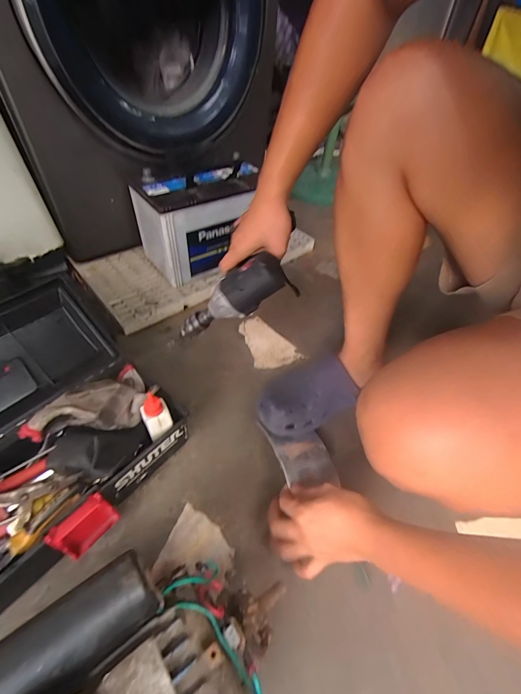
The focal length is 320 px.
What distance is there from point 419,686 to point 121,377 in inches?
22.68

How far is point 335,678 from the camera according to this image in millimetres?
378

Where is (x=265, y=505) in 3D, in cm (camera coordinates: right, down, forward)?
(0.7, 25.0, 50.1)

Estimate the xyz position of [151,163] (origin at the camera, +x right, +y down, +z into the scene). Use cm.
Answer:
(-24.4, -41.3, 71.6)

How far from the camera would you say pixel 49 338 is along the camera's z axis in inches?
21.81

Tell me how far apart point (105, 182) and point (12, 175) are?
172 mm

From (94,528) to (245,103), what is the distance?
2.962ft

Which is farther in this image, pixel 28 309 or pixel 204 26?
pixel 204 26

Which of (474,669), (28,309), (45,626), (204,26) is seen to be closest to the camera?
(45,626)

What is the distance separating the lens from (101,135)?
1.939 feet

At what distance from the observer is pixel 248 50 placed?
67.9 cm

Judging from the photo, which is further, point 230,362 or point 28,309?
point 230,362

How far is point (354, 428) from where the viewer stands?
582 mm

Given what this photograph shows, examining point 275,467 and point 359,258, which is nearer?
point 359,258

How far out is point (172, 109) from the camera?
2.281ft

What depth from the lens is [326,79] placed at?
1.166ft

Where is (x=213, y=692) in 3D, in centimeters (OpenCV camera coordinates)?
(-3.6, 26.6, 24.6)

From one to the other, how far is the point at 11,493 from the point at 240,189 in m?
0.68

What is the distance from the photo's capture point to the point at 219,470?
523mm

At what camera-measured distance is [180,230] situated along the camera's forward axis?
26.39 inches

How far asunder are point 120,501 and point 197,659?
279mm

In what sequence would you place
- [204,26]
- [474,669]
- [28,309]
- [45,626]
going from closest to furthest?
[45,626]
[474,669]
[28,309]
[204,26]

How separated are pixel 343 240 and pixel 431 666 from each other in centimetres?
54.9
